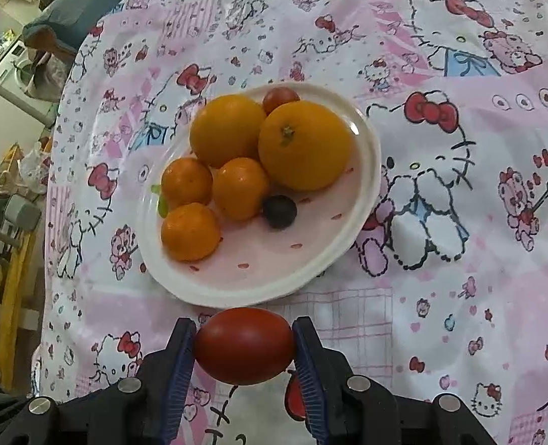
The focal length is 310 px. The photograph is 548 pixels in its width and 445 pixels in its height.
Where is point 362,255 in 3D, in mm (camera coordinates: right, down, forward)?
(54, 19, 181)

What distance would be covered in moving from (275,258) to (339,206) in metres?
0.055

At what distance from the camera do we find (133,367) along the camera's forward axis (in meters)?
0.209

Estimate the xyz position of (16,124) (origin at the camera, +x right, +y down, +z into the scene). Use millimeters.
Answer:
(-2050, -867, 1794)

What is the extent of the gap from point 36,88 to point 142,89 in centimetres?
56.5

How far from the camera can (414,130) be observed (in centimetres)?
19.7

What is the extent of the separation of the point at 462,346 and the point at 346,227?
0.095 meters

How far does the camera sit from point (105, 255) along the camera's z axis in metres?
0.266

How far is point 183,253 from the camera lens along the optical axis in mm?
214

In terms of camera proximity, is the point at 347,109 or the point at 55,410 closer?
the point at 55,410

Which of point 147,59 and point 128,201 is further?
point 147,59

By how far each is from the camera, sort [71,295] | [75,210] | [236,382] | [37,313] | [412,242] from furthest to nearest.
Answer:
[37,313] > [75,210] > [71,295] > [412,242] > [236,382]

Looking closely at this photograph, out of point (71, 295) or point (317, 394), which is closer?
point (317, 394)

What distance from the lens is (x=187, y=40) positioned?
0.389 metres

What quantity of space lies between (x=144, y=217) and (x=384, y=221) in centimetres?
18.8

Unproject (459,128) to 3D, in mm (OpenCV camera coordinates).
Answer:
(127, -66, 178)

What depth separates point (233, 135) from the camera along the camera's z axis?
0.222 m

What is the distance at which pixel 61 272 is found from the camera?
10.67 inches

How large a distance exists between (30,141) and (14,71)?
0.669m

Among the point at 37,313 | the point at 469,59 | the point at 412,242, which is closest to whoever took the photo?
the point at 412,242

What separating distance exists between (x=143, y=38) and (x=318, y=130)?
16.16 inches

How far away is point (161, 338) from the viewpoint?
21.6 cm

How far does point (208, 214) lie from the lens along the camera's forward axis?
0.219m
